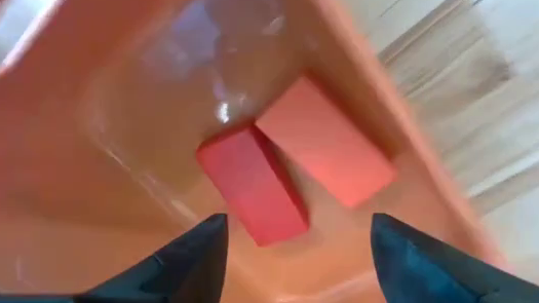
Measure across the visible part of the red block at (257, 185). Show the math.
Physical size: about 3.3 cm
Edges: (228, 204), (285, 169)
Size in the image = sqrt((285 - 228)^2 + (204 - 169)^2) = 67 px
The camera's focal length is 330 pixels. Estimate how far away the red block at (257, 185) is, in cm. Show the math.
Distance from the camera = focal length * physical size / size in the image = 330 * 3.3 / 67 = 16.3 cm
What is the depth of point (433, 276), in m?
0.072
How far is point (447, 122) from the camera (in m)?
0.150
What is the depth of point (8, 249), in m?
0.128
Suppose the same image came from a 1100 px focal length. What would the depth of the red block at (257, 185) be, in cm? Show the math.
Distance from the camera = focal length * physical size / size in the image = 1100 * 3.3 / 67 = 54.2 cm
